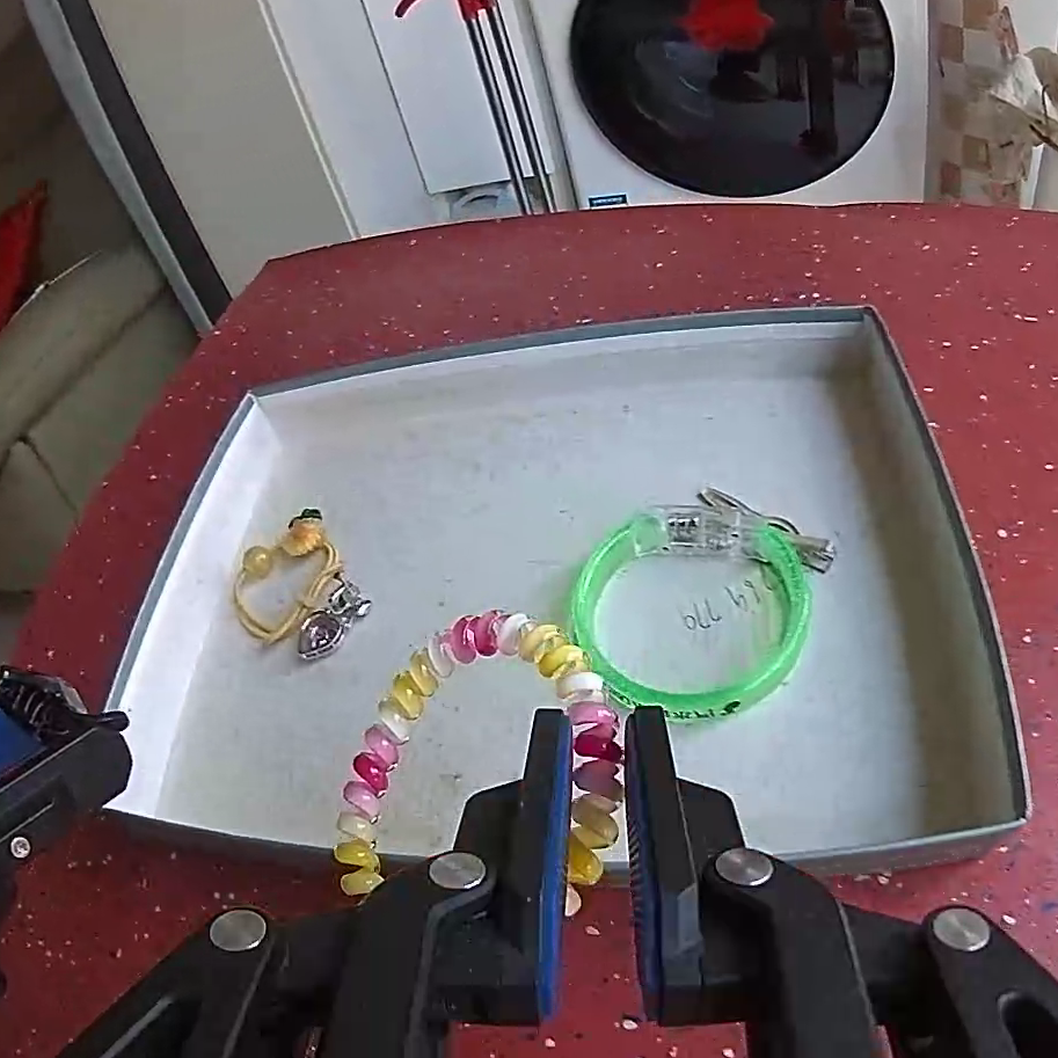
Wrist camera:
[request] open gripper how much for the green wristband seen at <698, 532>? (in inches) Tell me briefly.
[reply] Maybe 3.0 inches.
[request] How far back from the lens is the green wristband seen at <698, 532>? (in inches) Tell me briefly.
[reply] Depth: 9.8 inches.
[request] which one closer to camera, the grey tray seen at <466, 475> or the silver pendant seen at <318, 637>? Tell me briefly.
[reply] The silver pendant, I think.
